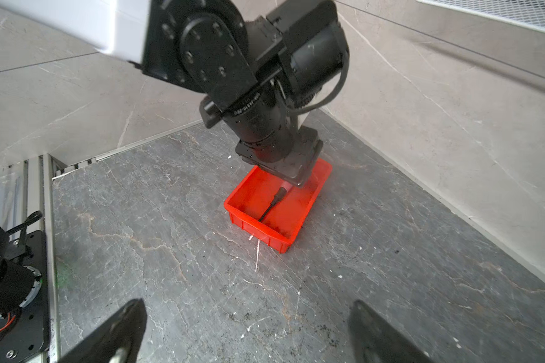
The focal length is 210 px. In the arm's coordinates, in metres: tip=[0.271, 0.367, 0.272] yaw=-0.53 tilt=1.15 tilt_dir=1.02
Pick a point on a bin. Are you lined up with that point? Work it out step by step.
Bin: at (262, 228)
Spot straight below the gripper: (239, 351)
Gap right in the image ~ 0.034 m
Gap up in the image ~ 0.145 m
Image right, in the arm's axes = (cos(yaw), sin(yaw)) = (cos(-0.53), sin(-0.53)) = (0.863, -0.506)
Image up, in the arm's axes = (-sin(yaw), cos(yaw)) = (0.506, 0.863)
Move = gap right * image right + gap up * image up = 0.034 * (0.863, -0.506) + 0.145 * (0.506, 0.863) = (0.103, 0.108) m
Target = tip + move = (0.271, 0.367) + (0.103, 0.108) = (0.374, 0.475) m
Length of the move = sqrt(0.103**2 + 0.108**2) = 0.149 m
Lined up (within 0.02 m)? 0.149 >= 0.02, so no
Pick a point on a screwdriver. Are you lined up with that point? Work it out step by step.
Screwdriver: at (276, 199)
Spot straight below the gripper: (239, 351)
Gap right in the image ~ 0.072 m
Gap up in the image ~ 0.232 m
Image right, in the arm's axes = (cos(yaw), sin(yaw)) = (cos(-0.53), sin(-0.53)) = (0.863, -0.506)
Image up, in the arm's axes = (-sin(yaw), cos(yaw)) = (0.506, 0.863)
Move = gap right * image right + gap up * image up = 0.072 * (0.863, -0.506) + 0.232 * (0.506, 0.863) = (0.180, 0.164) m
Target = tip + move = (0.271, 0.367) + (0.180, 0.164) = (0.451, 0.531) m
Length of the move = sqrt(0.180**2 + 0.164**2) = 0.244 m
Lined up (within 0.02 m)? 0.244 >= 0.02, so no
